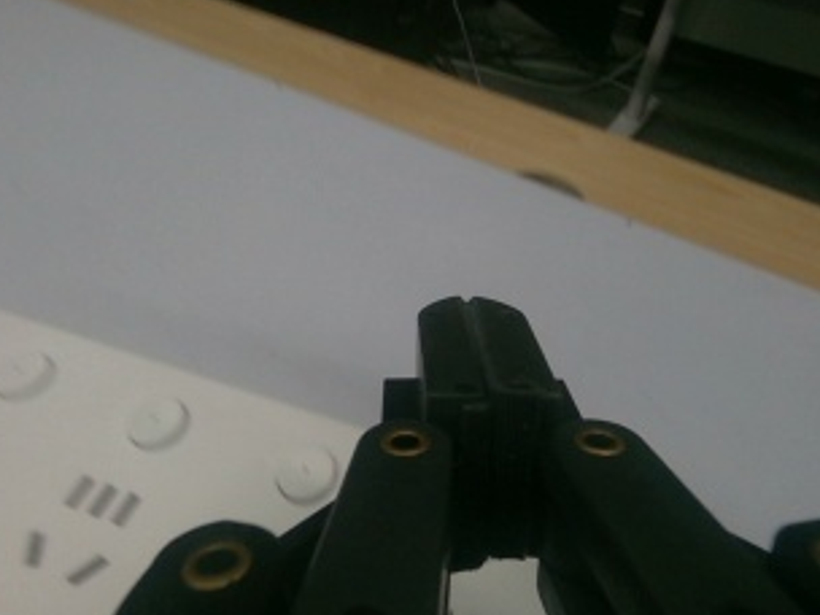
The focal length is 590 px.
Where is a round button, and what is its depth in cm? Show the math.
Position in the image: (155, 424)
Edge pixels: (128, 424), (187, 424)
Apparent size = 187 - 128 = 59 px
Physical size ~ 1.4 cm
Depth = focal length * physical size / apparent size = 590 * 1.4 / 59 = 14.0 cm
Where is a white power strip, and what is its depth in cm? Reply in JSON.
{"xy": [36, 451], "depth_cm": 13.0}
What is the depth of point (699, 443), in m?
0.181
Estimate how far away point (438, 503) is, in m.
0.061
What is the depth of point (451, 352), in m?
0.084
